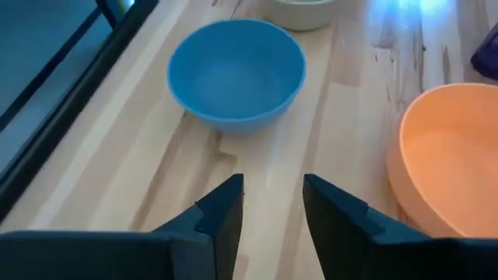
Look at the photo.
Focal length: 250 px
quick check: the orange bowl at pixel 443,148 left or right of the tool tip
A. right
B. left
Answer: A
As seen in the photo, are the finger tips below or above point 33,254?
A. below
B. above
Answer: B
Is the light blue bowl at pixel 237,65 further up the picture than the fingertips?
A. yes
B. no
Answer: A
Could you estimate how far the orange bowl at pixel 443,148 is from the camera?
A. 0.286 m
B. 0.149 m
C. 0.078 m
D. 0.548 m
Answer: A
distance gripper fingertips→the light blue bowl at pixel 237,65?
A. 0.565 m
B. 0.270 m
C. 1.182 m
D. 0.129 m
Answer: B
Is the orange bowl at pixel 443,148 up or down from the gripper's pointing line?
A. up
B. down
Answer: B
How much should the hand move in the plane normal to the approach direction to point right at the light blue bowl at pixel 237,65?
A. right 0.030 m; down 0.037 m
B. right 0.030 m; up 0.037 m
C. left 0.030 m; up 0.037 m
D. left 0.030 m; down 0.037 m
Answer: C
